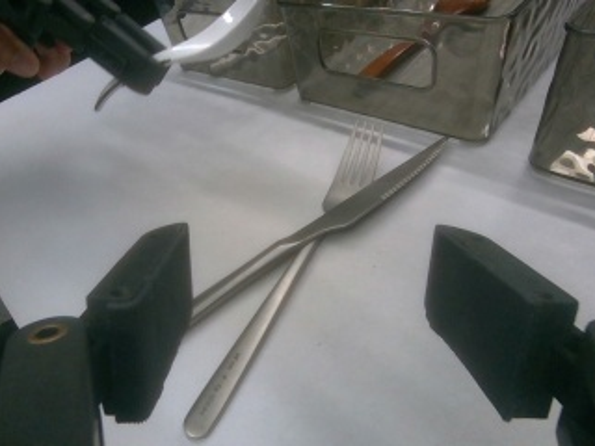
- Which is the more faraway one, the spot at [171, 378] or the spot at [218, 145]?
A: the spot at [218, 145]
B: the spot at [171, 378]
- A
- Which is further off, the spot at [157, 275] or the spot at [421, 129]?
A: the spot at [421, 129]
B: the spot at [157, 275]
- A
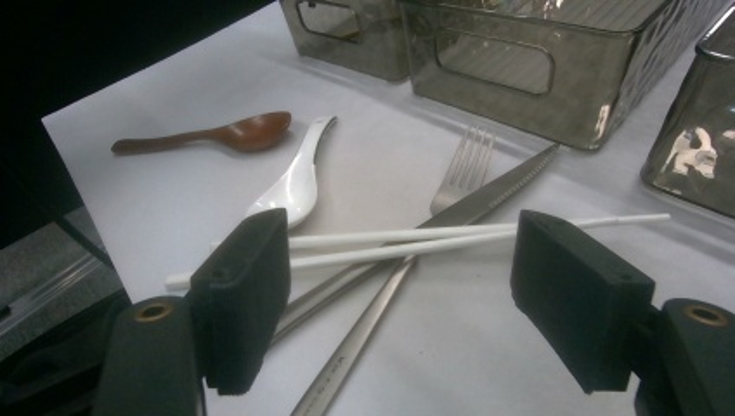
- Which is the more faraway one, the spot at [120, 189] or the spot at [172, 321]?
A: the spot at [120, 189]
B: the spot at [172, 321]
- A
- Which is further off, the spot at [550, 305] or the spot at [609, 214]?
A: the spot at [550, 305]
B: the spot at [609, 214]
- B
